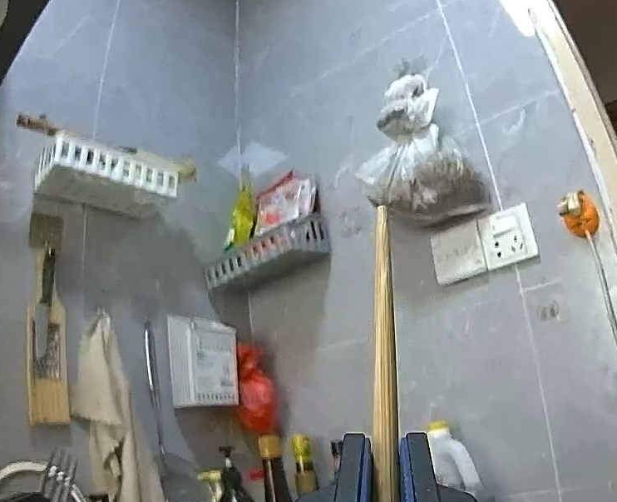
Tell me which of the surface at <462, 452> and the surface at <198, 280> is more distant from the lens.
The surface at <198, 280>

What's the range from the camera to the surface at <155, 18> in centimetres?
117.9 cm

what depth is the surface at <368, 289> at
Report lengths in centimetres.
90.2 cm

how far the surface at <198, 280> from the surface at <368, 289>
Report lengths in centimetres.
35.9 cm

